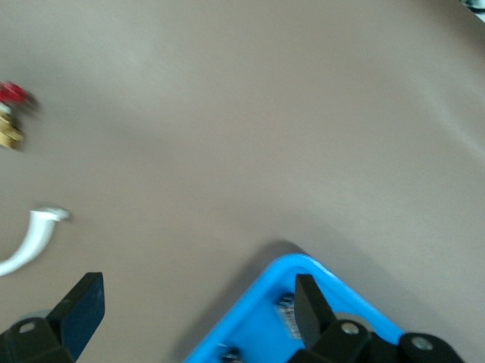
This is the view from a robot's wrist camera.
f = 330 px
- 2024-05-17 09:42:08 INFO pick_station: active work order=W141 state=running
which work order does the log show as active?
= W141
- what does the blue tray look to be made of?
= Plastic, by the look of it
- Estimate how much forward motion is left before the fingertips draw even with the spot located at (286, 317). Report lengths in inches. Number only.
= 8.3
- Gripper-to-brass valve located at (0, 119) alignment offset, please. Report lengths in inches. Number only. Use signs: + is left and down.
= [9.6, -4.0]
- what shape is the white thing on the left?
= It's a curved, hook-like arc running off the left edge.
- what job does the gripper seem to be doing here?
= It looks like it's picking or placing small parts at a blue tray.
